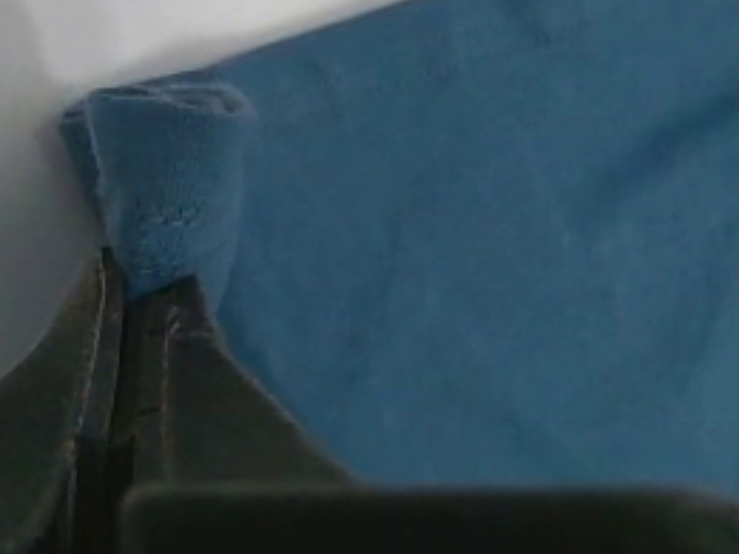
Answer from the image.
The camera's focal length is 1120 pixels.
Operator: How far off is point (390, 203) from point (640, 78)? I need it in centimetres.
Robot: 8.5
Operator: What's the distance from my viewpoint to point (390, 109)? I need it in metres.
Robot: 0.253
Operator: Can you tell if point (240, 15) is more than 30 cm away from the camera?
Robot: no
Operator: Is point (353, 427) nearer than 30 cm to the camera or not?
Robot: yes
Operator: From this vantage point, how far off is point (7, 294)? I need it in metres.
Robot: 0.207
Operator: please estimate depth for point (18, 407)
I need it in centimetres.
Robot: 9.2
